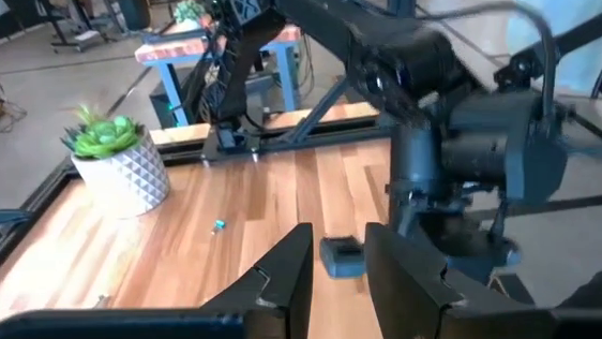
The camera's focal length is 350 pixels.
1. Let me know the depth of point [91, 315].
1.4 in
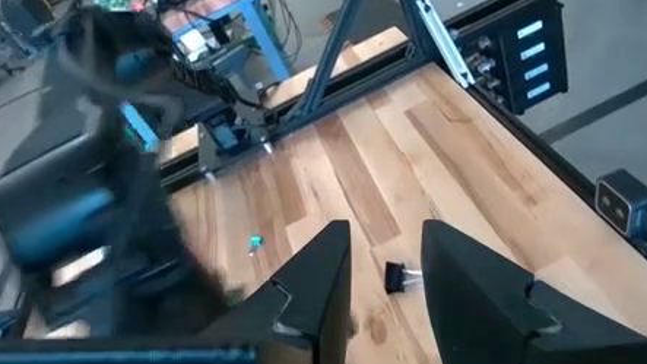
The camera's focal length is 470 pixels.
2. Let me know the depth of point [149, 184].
10.0 in
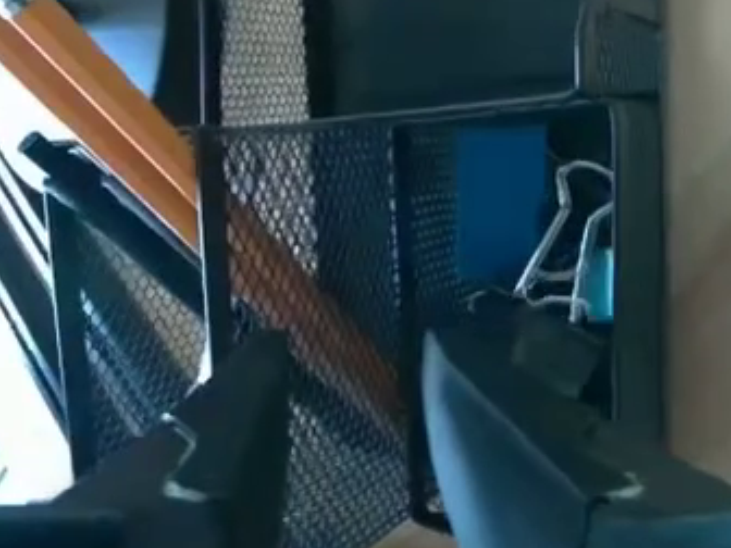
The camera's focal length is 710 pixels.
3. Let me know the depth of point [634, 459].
2.8 in
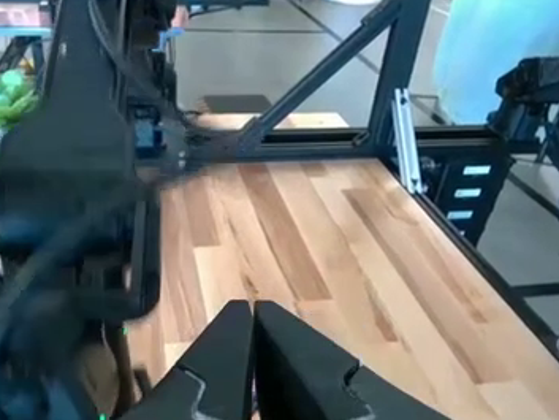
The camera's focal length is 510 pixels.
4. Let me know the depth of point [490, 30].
118.3 in
